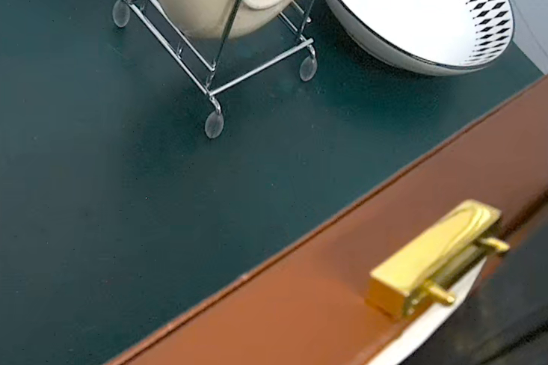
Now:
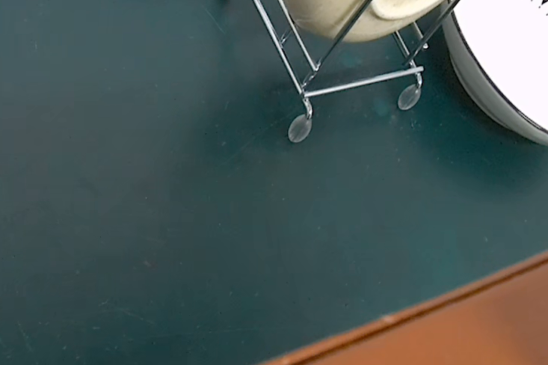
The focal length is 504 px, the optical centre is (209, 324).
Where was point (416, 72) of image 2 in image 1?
[307, 45]
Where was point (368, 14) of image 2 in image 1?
[244, 9]
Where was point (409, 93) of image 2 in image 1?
[307, 65]
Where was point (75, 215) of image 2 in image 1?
[31, 256]
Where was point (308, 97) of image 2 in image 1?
[213, 95]
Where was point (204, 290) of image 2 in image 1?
[161, 290]
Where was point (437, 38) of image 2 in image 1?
[320, 9]
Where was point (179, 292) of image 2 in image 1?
[139, 297]
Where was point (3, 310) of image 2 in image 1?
out of view
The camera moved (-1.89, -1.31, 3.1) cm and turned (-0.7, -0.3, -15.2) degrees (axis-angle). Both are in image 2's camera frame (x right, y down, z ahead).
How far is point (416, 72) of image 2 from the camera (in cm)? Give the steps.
Match in image 1: (307, 45)
Lens distortion: small, but non-square pixels can throw off triangulation
Estimated depth ~ 38.0 cm
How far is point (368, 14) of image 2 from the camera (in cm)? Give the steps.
Match in image 1: (244, 9)
Lens distortion: small, but non-square pixels can throw off triangulation
Estimated depth ~ 30.1 cm
